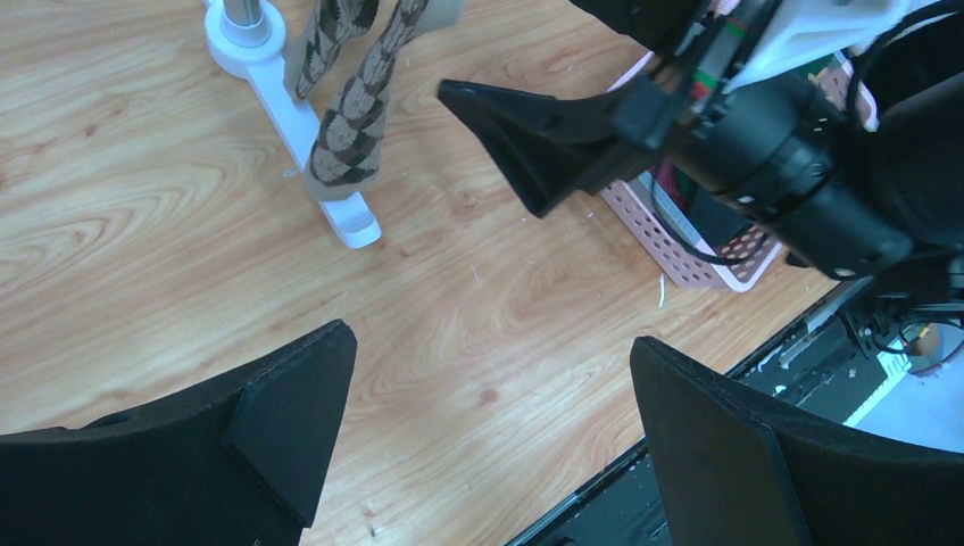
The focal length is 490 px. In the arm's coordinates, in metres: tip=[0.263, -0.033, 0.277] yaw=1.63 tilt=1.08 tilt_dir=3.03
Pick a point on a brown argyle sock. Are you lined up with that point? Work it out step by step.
Brown argyle sock: pixel (306, 68)
Spot straight below the gripper: (393, 354)
Gap right in the image ≈ -0.078 m
Gap up in the image ≈ 0.192 m
Image right, in the arm's axes = (cos(yaw), sin(yaw)) = (cos(1.63), sin(1.63)) = (-0.059, 0.998)
Image up, in the arm's axes = (-sin(yaw), cos(yaw)) = (-0.998, -0.059)
Move = gap right * image right + gap up * image up = -0.078 * (-0.059, 0.998) + 0.192 * (-0.998, -0.059) = (-0.187, -0.089) m
Goal = tip + move = (0.263, -0.033) + (-0.187, -0.089) = (0.076, -0.122) m
Distance to move = sqrt((-0.187)^2 + (-0.089)^2) = 0.207 m
Lined up (within 0.02 m)? 0.207 >= 0.02, so no
